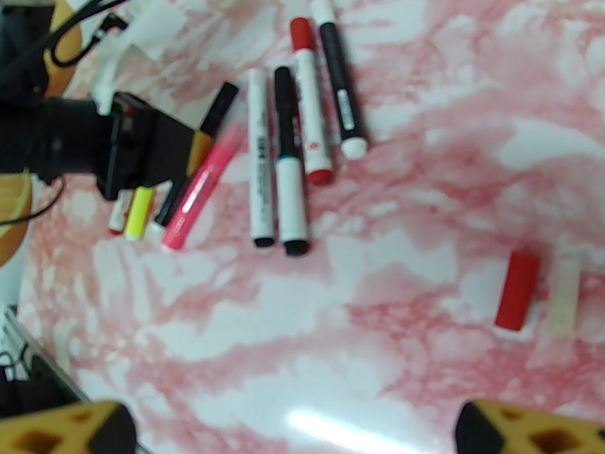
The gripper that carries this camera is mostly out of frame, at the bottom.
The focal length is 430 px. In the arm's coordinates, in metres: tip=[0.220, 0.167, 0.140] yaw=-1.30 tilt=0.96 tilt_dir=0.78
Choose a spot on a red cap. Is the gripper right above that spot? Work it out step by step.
Red cap: pixel (299, 26)
Spot straight below the gripper: (455, 385)
Offset right in the image: about -0.077 m
Offset up in the image: about 0.261 m
Image right, in the arm's axes = (cos(yaw), sin(yaw)) = (cos(-1.30), sin(-1.30)) = (0.267, -0.964)
Image up, in the arm's axes = (-sin(yaw), cos(yaw)) = (0.964, 0.267)
Move = offset right * image right + offset up * image up = -0.077 * (0.267, -0.964) + 0.261 * (0.964, 0.267) = (0.231, 0.144) m
Goal = tip + move = (0.220, 0.167) + (0.231, 0.144) = (0.451, 0.311) m
Distance to move = sqrt(0.231^2 + 0.144^2) = 0.272 m
Lined up (within 0.02 m)? 0.272 >= 0.02, so no
